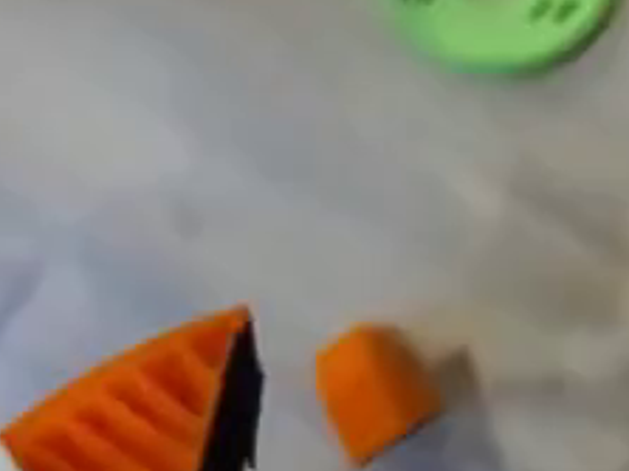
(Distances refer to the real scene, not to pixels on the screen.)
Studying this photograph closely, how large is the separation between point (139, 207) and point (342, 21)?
0.338 feet

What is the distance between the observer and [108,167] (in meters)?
0.409

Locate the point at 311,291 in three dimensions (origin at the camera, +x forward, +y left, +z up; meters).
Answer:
(0.384, 0.000, -0.021)

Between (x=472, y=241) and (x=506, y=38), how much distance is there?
7.3cm

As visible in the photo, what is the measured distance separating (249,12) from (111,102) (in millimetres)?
63

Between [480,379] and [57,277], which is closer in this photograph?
[480,379]

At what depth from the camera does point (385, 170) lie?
0.383 m

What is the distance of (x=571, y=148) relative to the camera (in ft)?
1.207

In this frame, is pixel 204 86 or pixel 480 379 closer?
pixel 480 379

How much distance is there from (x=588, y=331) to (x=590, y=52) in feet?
0.336

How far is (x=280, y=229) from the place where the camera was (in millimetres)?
390

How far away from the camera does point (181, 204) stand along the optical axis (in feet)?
1.312

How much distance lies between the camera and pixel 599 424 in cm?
35.3

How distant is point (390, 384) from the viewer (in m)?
0.301

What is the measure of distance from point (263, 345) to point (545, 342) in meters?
0.103

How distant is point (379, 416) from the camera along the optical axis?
0.289 m

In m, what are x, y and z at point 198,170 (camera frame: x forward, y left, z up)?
(0.400, 0.042, 0.024)

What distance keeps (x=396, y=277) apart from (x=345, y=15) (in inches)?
3.97

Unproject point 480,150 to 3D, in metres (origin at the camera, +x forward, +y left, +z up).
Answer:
(0.376, -0.061, 0.031)

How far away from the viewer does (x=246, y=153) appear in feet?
1.302
